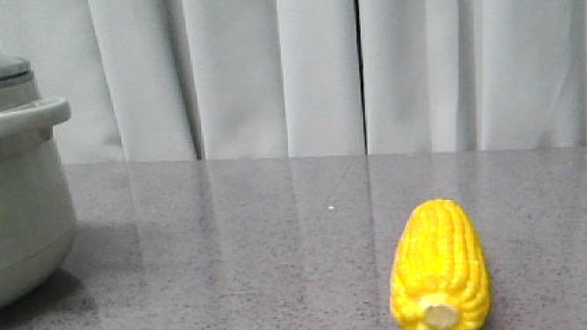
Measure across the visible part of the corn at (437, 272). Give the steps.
True span: about 5.1 cm
Opposite edges: (392, 272), (489, 272)
Span in the image = 489 - 392 = 97 px
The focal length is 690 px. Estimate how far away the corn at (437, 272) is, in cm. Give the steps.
Depth = focal length * true span / span in the image = 690 * 5.1 / 97 = 36.3 cm
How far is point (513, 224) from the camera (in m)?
0.53
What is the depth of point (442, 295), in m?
0.34
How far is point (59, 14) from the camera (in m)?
0.76
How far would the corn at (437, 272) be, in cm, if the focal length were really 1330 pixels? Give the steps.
Depth = focal length * true span / span in the image = 1330 * 5.1 / 97 = 69.9 cm
